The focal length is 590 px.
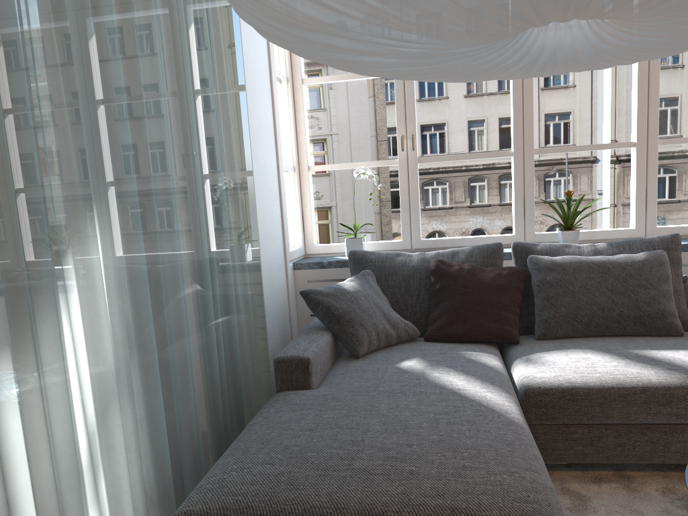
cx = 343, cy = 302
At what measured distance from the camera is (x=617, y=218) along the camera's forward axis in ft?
161

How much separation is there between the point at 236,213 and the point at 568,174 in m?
55.3

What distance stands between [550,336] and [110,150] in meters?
2.09

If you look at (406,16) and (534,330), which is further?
(534,330)

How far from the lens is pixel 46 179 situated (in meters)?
1.36

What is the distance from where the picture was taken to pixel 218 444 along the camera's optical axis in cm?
231

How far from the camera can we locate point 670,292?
278cm

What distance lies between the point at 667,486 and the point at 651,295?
0.92 m

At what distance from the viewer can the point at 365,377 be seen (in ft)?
7.87

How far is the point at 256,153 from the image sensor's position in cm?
292

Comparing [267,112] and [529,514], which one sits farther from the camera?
[267,112]

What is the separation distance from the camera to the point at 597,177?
51610 millimetres

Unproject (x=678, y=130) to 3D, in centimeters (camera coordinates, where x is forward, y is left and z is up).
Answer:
(4592, -2588, 1335)

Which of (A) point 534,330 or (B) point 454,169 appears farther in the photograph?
(B) point 454,169

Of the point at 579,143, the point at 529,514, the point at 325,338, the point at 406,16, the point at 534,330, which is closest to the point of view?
the point at 406,16

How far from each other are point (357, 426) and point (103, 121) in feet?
3.78

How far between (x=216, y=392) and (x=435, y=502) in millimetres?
1146

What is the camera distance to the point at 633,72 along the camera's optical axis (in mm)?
31014

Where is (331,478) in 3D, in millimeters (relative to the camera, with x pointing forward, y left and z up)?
(1557, 33, -461)

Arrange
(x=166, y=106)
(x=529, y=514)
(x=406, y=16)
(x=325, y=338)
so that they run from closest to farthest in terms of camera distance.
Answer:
(x=406, y=16) < (x=529, y=514) < (x=166, y=106) < (x=325, y=338)

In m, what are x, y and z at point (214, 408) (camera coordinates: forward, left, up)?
(2.29, 0.50, -0.41)

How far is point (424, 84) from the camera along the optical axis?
188 ft

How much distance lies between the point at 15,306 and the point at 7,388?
17 centimetres
